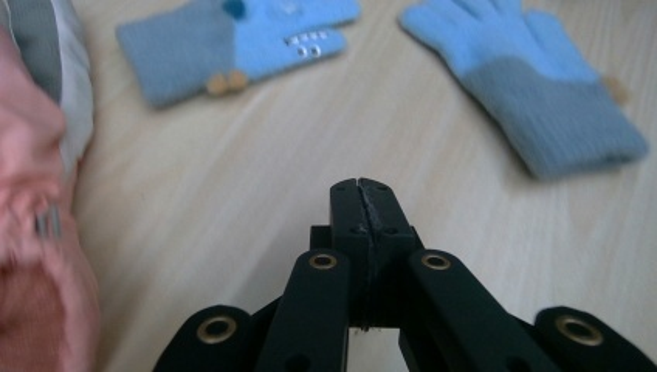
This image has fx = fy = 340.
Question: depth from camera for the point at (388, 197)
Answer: Around 0.094 m

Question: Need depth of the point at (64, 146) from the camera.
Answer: Around 0.128 m

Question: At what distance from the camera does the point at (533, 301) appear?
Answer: Around 0.131 m

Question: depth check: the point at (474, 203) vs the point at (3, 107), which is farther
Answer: The point at (474, 203)

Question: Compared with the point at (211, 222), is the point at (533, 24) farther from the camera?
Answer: Yes

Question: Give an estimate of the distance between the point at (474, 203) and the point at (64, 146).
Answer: Around 0.169 m

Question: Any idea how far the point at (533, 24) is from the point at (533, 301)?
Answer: Around 0.154 m

